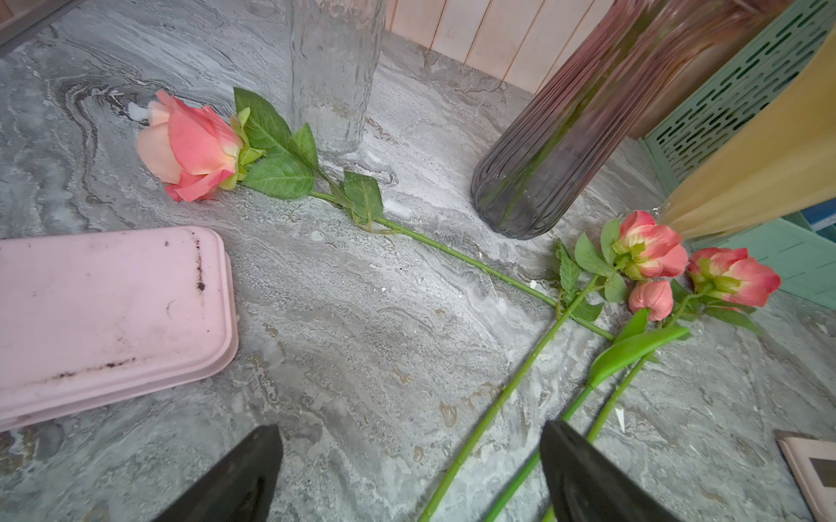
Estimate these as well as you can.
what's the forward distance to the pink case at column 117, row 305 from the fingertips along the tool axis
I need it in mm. about 70 mm
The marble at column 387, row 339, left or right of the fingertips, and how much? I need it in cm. left: 1.8 cm
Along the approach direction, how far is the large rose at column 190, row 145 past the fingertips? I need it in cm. about 14.7 cm
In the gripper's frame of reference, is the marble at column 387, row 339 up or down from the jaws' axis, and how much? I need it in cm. down: 6.0 cm
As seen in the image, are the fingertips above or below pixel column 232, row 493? above
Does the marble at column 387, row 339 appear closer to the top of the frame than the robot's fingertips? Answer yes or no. yes
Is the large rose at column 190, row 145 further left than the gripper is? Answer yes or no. yes
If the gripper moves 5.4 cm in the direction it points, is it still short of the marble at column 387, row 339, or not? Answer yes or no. yes
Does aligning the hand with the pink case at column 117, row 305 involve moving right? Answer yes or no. no
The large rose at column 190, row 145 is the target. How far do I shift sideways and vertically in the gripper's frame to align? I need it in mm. left: 148 mm / up: 67 mm
